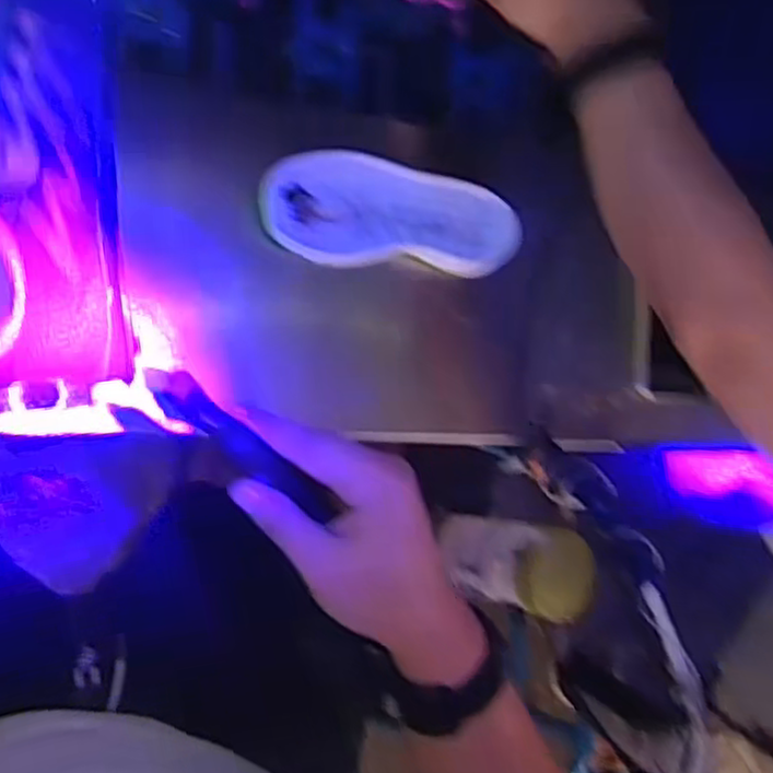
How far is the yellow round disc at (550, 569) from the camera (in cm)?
66.6
